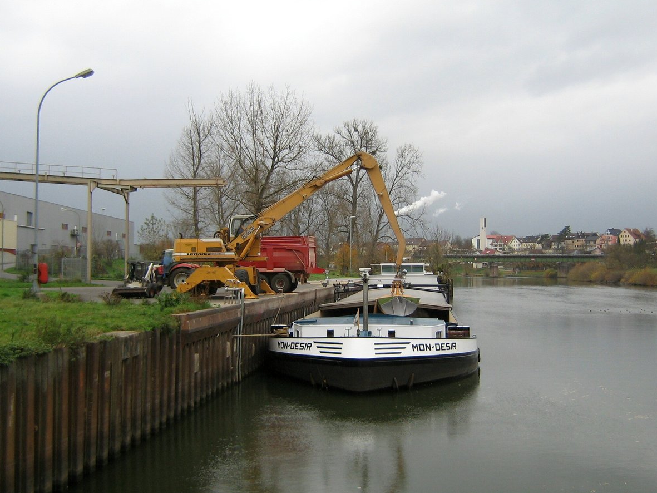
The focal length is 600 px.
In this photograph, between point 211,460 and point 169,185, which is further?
point 169,185

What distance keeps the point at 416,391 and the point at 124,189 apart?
23015mm

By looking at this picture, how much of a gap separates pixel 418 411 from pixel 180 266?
11.9 m

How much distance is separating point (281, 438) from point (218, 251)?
11942mm

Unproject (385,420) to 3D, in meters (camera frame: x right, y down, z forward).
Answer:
(1.31, 3.97, 13.70)

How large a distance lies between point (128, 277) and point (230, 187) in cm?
1852

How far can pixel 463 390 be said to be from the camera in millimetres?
16554

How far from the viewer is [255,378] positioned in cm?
1771

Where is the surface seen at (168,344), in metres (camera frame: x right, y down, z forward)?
(-3.18, 1.95, 11.94)

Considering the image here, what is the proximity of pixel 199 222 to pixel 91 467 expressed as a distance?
1436 inches

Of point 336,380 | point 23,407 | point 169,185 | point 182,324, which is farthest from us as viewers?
point 169,185

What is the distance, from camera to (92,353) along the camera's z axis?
9141mm

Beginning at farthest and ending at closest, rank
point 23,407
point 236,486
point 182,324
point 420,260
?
point 420,260
point 182,324
point 236,486
point 23,407

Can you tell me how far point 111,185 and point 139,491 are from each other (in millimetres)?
25926

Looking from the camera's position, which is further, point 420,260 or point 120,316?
point 420,260

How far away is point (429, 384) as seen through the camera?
53.5 feet

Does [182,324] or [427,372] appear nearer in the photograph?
[182,324]

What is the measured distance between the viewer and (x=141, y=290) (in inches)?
796

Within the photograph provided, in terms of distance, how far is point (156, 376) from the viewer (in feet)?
37.3

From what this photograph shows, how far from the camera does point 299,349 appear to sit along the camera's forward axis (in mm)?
16236

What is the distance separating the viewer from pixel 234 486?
9.67m

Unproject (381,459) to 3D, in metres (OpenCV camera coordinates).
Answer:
(0.99, 3.99, 11.22)

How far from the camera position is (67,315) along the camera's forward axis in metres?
12.5
